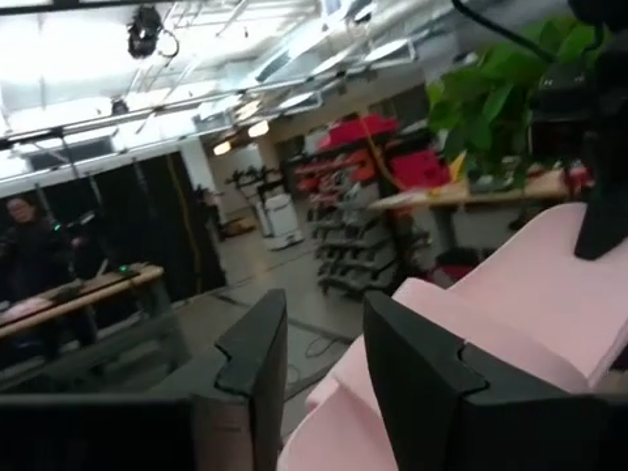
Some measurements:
[INFO] the surface at (157, 174) depth: 4.7 m
[INFO] lens-to-surface at (77, 370) distance: 2.3 m
[INFO] measured depth of the surface at (63, 66): 4.3 m
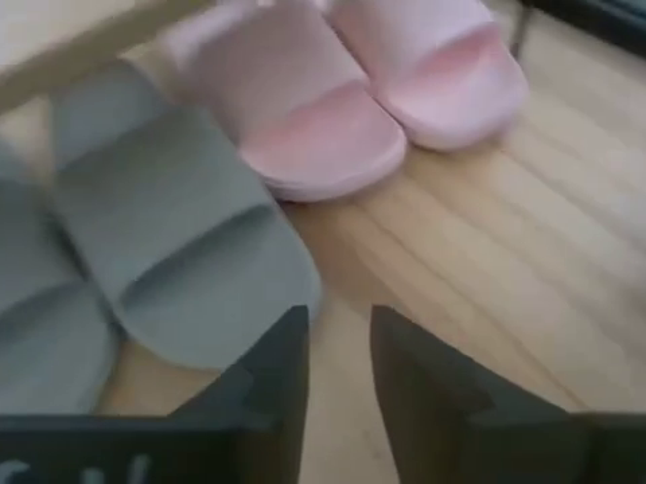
[INFO] the surface at (53, 246) depth: 0.2 m
[INFO] measured depth of the surface at (53, 313): 0.2 m
